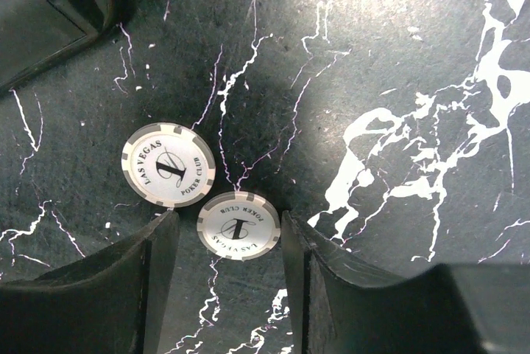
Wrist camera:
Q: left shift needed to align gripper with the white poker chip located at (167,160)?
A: yes
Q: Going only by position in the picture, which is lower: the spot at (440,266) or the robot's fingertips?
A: the spot at (440,266)
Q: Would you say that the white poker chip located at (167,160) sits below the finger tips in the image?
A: no
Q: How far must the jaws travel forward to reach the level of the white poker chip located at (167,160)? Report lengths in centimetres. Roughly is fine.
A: 1
